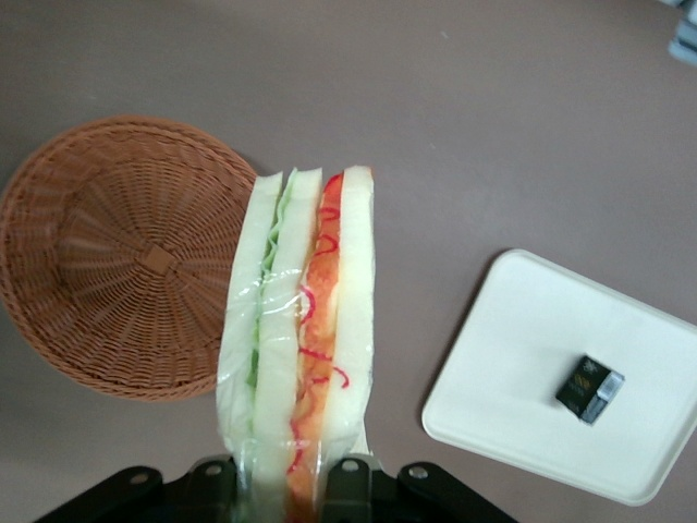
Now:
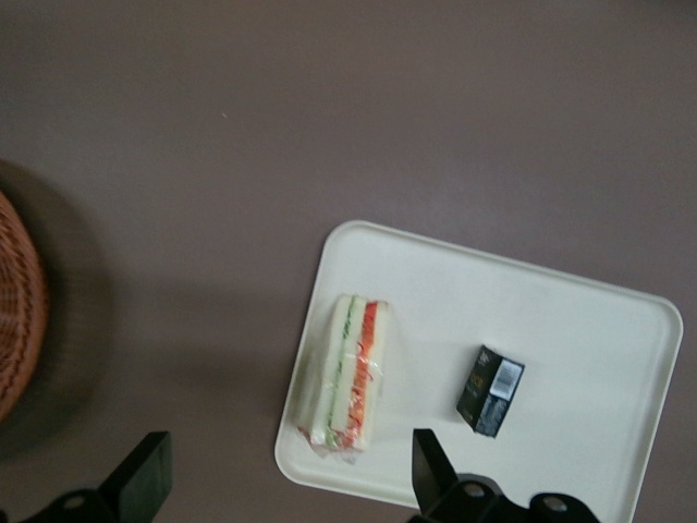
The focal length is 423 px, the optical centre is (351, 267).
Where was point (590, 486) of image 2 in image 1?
[633, 463]
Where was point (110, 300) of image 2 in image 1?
hidden
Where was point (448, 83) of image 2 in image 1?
[609, 148]
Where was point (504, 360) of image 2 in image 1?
[612, 372]
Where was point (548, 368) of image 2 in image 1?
[626, 377]
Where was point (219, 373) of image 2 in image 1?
[388, 350]
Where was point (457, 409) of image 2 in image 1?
[559, 398]
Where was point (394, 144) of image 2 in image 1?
[558, 192]
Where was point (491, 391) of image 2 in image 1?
[598, 393]
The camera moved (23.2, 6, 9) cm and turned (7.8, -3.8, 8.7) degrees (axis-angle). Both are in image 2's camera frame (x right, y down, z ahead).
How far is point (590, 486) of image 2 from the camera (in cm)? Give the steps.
Match in image 1: (633, 463)
Lens distortion: small
With the camera's turn undone = (633, 463) rotated by (-7.8, 3.8, -8.7) degrees = (733, 496)
Shift in x = 733 - 590 = 143 px
Pixels from centre = 733 - 351 = 382 px
Depth = (focal length * move right - pixels from centre * move ahead) / shift = (423 * 23.2 - 382 * 9) / 143 = (9813.6 - 3438) / 143 = 6375.6 / 143 = 44.6 cm
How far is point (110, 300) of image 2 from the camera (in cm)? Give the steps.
Match in image 1: hidden, so can't triangulate
Depth ~ 40.6 cm
